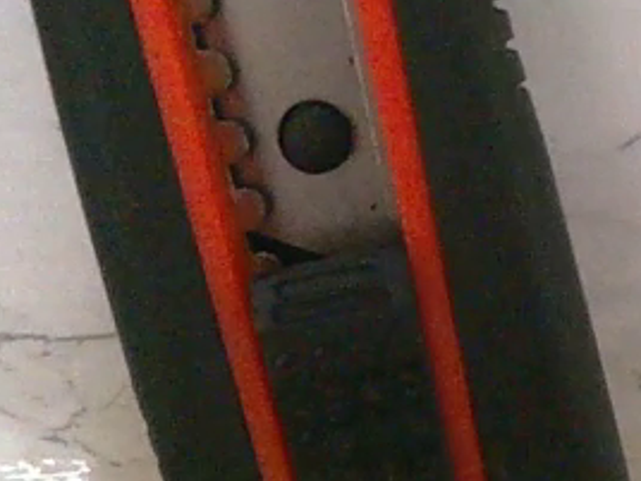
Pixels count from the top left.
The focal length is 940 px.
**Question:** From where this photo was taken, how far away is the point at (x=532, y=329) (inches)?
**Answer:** 2.6 in

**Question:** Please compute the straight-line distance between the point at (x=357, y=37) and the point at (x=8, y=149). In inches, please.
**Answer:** 1.3 in

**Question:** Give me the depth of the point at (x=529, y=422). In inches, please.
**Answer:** 2.6 in

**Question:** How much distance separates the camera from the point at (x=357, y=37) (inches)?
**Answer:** 2.6 in

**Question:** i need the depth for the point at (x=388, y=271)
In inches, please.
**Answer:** 2.6 in

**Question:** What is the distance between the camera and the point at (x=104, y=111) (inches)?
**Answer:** 2.7 in

